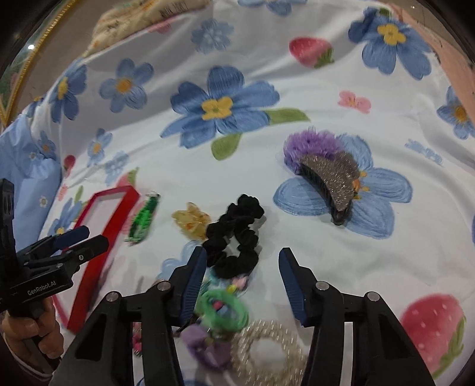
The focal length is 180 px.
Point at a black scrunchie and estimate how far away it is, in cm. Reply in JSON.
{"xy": [234, 235], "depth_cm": 17.6}
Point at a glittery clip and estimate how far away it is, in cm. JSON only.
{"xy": [329, 181], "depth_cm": 17.2}
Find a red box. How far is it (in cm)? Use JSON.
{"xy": [98, 261], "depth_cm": 21.3}
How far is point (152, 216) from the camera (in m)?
0.254
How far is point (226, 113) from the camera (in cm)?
37.3
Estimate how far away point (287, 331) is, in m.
0.114
